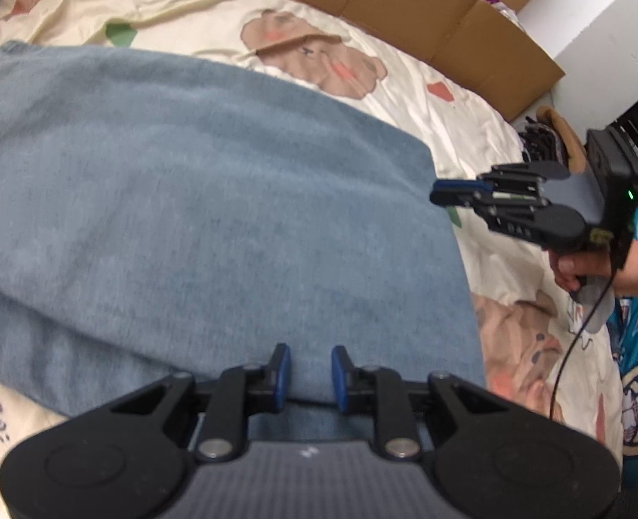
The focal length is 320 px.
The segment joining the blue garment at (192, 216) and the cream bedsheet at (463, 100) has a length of 55.4 centimetres.
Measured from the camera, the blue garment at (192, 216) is 16.8 centimetres away.
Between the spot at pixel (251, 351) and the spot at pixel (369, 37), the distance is 56.8 centimetres.
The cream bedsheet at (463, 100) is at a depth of 50.4 centimetres.
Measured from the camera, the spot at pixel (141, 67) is 19.7 centimetres away.
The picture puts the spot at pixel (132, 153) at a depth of 16.9 centimetres.
